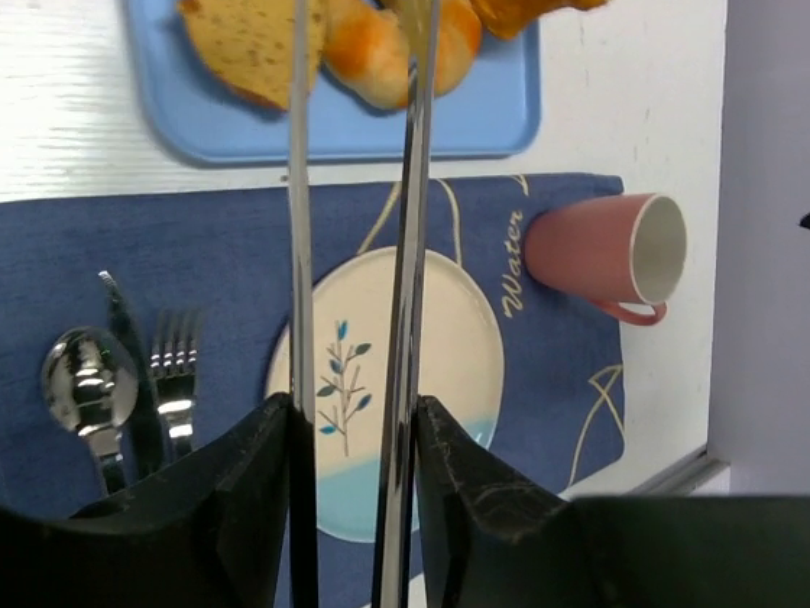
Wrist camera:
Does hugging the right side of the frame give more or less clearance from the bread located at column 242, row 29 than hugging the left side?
more
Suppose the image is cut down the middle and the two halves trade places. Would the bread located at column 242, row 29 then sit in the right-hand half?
yes
